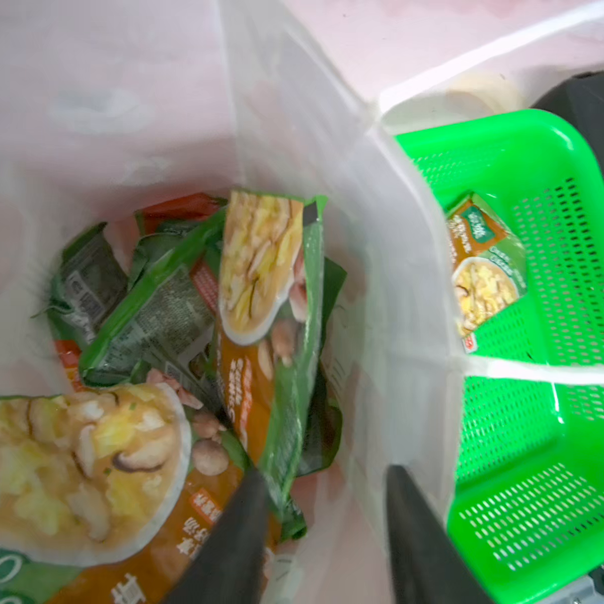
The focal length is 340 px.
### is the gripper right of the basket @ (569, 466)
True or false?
False.

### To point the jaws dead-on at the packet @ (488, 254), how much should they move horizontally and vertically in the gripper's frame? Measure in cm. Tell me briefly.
Move the gripper 18.9 centimetres right and 5.2 centimetres down.

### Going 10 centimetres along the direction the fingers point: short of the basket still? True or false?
True.

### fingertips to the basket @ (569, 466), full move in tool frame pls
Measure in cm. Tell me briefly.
Shift 27.0 centimetres right, 24.2 centimetres down and 19.2 centimetres forward.

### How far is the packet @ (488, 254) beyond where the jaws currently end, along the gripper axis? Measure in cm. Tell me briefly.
The packet @ (488, 254): 30.8 centimetres.

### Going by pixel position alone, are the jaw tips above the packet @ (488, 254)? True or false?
False.

